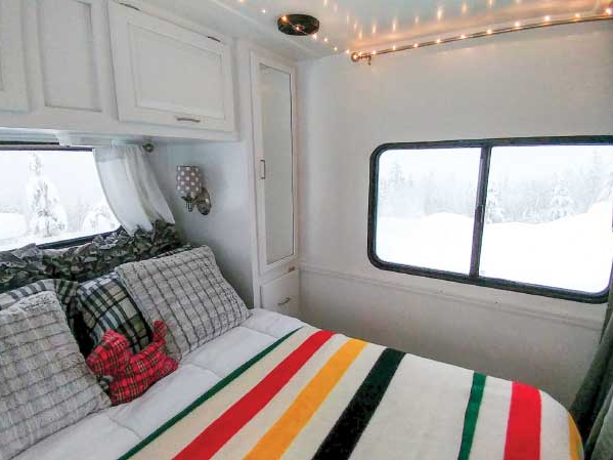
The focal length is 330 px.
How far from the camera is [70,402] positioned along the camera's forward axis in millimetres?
1194

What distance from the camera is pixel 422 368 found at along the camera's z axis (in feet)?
4.91

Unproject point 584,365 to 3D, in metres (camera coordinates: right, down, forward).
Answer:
(1.53, 0.74, 1.83)

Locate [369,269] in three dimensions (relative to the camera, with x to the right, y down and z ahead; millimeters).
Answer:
(464, 291, 2422)

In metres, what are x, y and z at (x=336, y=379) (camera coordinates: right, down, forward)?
(0.13, 0.64, 1.43)

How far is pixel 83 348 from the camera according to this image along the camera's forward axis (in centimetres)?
152

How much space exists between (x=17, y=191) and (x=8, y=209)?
0.36ft

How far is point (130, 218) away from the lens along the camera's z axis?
2196 mm

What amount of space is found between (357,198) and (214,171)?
101 cm

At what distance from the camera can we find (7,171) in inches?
68.0

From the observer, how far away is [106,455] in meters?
1.06

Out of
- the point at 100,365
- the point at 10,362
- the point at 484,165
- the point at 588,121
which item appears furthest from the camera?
the point at 484,165

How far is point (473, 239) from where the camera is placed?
2.08 meters

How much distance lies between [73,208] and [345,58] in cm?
200

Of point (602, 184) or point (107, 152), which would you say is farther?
point (107, 152)

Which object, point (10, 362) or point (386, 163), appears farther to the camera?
point (386, 163)

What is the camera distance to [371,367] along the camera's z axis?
151 cm

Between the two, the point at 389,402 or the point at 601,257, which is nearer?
the point at 389,402

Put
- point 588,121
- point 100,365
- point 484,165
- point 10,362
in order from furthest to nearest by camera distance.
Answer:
point 484,165
point 588,121
point 100,365
point 10,362

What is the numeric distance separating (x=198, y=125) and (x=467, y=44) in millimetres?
1593

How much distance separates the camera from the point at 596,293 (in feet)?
5.92

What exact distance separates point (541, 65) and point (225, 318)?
215cm

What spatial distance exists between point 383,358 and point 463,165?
128 cm
